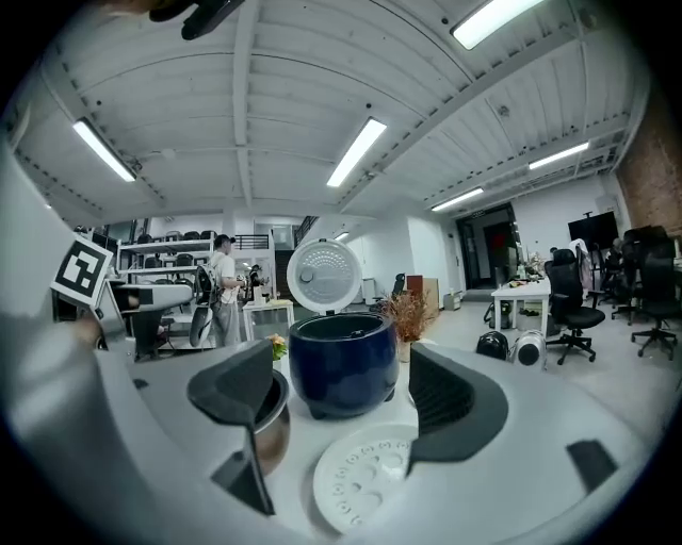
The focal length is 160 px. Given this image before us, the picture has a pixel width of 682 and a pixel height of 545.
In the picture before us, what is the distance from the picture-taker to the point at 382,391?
0.29 m

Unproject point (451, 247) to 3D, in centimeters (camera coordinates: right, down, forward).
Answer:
(310.8, -53.9, 397.1)

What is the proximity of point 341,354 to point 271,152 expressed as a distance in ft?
8.35

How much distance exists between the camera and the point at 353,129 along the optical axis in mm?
1624

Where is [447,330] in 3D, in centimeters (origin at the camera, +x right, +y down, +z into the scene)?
(189.3, 113.1, 243.9)

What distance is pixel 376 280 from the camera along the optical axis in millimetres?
4332

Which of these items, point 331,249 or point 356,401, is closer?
point 356,401

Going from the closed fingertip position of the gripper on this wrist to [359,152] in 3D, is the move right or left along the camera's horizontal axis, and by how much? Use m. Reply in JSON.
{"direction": "right", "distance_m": 0.226}

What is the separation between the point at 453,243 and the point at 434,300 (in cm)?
204.5

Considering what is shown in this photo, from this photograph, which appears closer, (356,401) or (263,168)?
(356,401)

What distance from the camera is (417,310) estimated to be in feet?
1.63

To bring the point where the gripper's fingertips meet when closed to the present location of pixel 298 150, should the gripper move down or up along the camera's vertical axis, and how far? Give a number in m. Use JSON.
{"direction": "up", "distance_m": 1.658}

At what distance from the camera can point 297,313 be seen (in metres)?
4.34

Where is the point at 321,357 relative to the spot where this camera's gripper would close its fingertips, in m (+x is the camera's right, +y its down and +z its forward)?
(-0.029, 0.121, 0.178)

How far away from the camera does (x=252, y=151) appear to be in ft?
5.79

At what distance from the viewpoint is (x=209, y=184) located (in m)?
2.18

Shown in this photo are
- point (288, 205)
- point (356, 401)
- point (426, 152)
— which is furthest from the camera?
point (288, 205)

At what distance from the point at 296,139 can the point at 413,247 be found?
2962mm

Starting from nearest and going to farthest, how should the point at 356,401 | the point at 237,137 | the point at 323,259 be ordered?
the point at 356,401 < the point at 323,259 < the point at 237,137

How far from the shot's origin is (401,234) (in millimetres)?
3528

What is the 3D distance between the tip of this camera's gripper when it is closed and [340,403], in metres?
0.28

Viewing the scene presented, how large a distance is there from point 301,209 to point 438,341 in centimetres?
361.8

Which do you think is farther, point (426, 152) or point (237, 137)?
point (426, 152)

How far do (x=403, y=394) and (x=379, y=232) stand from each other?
409.6 centimetres

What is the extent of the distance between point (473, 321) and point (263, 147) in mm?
4412

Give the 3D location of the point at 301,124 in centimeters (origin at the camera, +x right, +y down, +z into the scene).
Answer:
(-45.1, -165.6, 147.7)

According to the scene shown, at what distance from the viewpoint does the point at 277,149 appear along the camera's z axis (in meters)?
1.76
